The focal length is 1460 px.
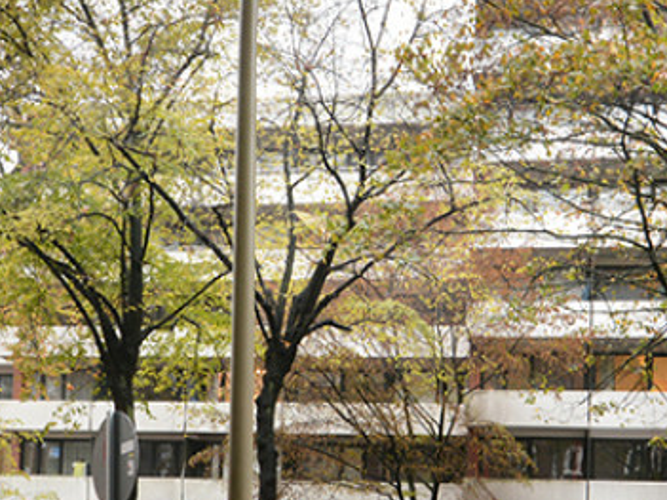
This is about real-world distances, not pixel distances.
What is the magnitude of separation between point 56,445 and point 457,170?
4350cm

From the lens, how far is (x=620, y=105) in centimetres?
2032

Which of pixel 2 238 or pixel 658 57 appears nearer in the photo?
pixel 658 57

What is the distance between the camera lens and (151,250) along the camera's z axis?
1105 inches

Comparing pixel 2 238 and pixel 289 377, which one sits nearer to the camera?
pixel 2 238

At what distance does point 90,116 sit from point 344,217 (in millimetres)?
4984

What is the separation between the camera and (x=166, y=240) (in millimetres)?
28883

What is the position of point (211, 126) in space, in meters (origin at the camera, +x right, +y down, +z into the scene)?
(-2.10, -2.14, 25.41)

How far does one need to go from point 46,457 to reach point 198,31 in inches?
1629

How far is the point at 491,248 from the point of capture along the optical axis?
41848 millimetres

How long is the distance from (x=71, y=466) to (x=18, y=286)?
36406 millimetres

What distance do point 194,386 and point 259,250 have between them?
11.3ft

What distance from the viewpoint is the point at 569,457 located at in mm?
53970

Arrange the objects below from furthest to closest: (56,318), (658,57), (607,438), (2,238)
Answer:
(607,438) → (56,318) → (2,238) → (658,57)

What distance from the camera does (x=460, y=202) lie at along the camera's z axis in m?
26.6

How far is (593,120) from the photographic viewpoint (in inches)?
835

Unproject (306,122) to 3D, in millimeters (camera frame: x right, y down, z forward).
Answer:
(-506, -2431, 27874)

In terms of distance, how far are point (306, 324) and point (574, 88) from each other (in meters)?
9.95

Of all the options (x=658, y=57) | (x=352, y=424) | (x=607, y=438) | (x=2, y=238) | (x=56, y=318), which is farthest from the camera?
(x=607, y=438)

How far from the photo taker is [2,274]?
26.6m

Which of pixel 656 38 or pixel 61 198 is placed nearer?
pixel 656 38

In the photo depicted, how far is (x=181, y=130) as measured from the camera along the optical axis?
80.7 ft

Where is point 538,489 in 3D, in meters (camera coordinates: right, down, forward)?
(7.45, 8.69, 52.94)
